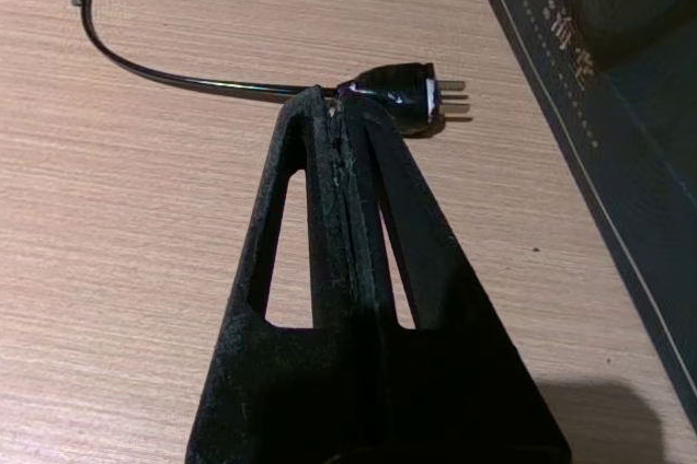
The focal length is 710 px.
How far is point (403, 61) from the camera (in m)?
0.365
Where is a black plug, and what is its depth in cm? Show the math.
Pixel: (418, 96)
Edge pixels: (397, 65), (408, 135)
Span in the image = √((408 - 397)² + (135 - 65)²) = 71 px
True span ≈ 3.3 cm
Distance from the camera = focal length × true span / span in the image = 710 × 3.3 / 71 = 33.0 cm
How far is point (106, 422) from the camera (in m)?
0.262
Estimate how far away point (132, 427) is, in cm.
26.2
